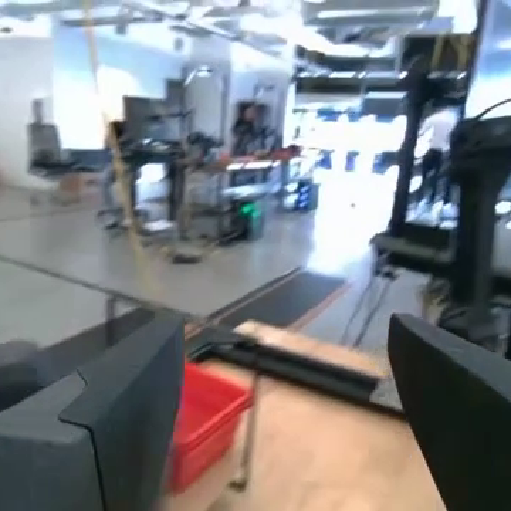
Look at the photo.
required lateral move for the red basket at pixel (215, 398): left
remaining stroke from the jaw tips to the red basket: 0.334 m
hand-cam up/down offset from the gripper axis to the red basket: down by 0.266 m
